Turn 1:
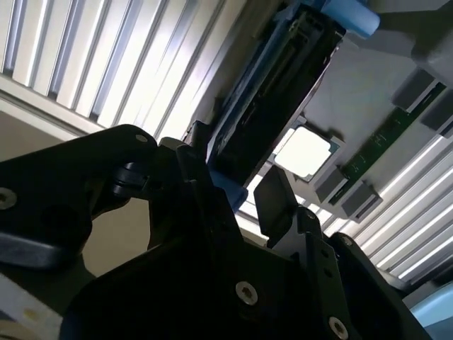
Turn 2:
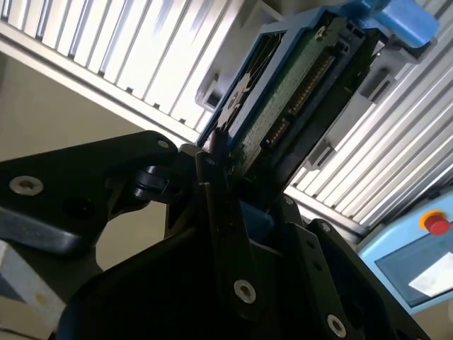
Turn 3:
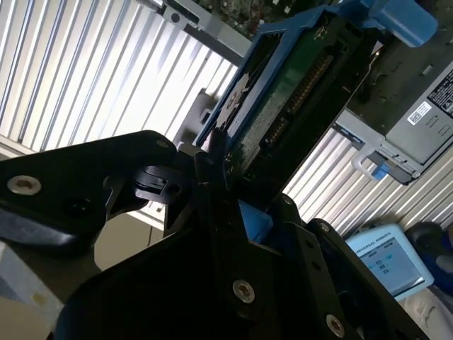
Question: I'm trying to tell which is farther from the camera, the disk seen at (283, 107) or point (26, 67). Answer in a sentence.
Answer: Point (26, 67) is further away.

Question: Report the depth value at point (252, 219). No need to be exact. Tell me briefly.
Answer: Estimated at 117 mm.

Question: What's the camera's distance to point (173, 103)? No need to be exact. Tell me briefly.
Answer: About 481 mm.

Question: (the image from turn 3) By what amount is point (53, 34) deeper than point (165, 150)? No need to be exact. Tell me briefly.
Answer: Something like 331 mm.

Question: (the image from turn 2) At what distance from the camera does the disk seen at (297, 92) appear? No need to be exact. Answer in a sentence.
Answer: The depth is 111 mm.

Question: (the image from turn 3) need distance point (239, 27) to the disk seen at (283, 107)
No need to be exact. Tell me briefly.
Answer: Estimated: 348 mm.

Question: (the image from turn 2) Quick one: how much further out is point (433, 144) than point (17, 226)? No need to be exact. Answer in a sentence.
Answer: That's about 341 mm.

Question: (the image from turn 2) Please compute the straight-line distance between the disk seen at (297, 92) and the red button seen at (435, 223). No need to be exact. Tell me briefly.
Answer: About 408 mm.

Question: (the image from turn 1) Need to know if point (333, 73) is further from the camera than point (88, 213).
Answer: yes

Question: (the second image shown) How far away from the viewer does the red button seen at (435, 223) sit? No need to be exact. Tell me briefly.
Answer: About 395 mm.

